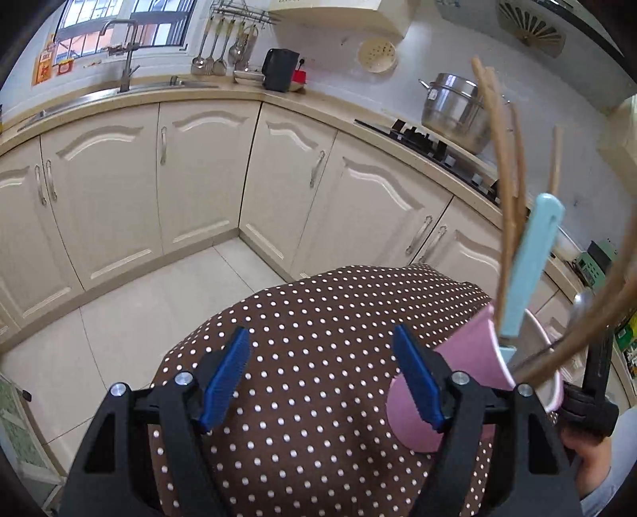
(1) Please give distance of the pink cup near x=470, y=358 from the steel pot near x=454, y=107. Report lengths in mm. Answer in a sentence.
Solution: From the pink cup near x=470, y=358 to the steel pot near x=454, y=107 it is 835 mm.
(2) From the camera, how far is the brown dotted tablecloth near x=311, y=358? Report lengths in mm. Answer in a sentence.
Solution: The distance between the lens and the brown dotted tablecloth near x=311, y=358 is 181 mm.
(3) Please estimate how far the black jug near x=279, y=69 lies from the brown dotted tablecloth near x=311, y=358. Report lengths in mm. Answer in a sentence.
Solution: The real-world distance between the black jug near x=279, y=69 and the brown dotted tablecloth near x=311, y=358 is approximately 1231 mm.
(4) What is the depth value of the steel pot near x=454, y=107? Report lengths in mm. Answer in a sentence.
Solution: From where the picture was taken, the steel pot near x=454, y=107 is about 593 mm away.
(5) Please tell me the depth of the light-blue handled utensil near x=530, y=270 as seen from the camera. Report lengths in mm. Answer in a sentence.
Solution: From the lens, the light-blue handled utensil near x=530, y=270 is about 95 mm away.
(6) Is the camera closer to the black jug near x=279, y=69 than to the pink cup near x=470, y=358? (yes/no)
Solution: No
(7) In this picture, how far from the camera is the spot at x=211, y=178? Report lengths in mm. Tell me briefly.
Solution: The spot at x=211, y=178 sits 911 mm from the camera.
